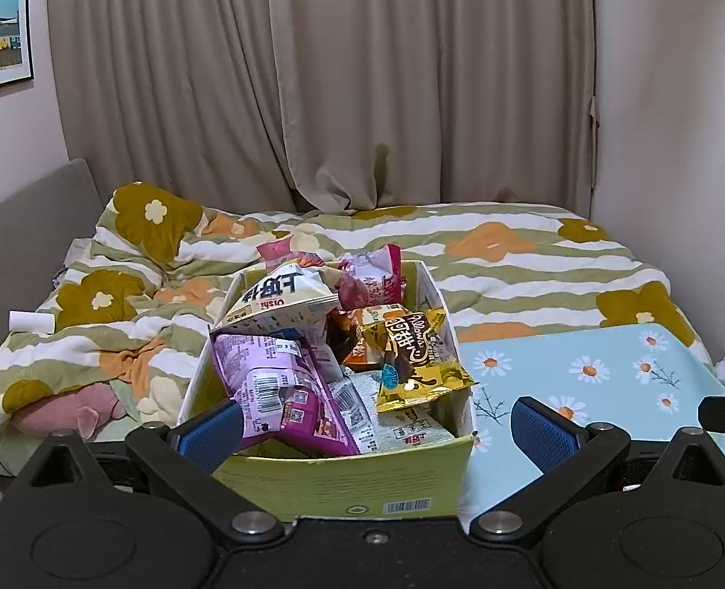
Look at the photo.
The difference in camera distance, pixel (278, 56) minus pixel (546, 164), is -0.31 meters.
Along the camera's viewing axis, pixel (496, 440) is 0.43 meters out.
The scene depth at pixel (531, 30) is 1.26 meters.
